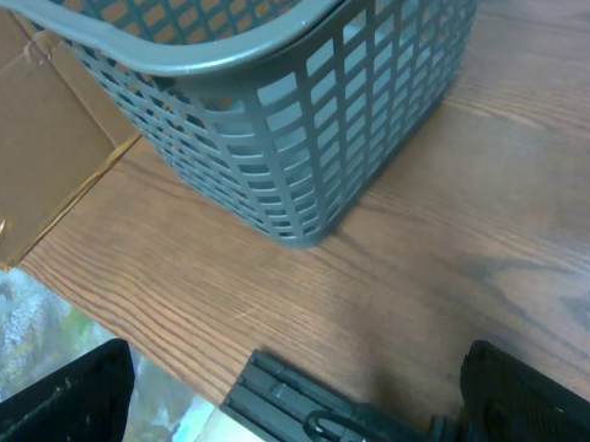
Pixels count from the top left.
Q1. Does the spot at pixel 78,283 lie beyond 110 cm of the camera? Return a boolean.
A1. False

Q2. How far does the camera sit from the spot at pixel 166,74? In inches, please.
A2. Approximately 7.5 in.

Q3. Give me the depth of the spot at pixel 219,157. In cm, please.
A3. Approximately 29.8 cm.

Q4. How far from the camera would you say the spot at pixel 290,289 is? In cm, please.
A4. Approximately 42.4 cm.

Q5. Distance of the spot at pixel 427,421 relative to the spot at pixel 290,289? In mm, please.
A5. Approximately 176 mm.

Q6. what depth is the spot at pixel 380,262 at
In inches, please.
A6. Approximately 16.5 in.

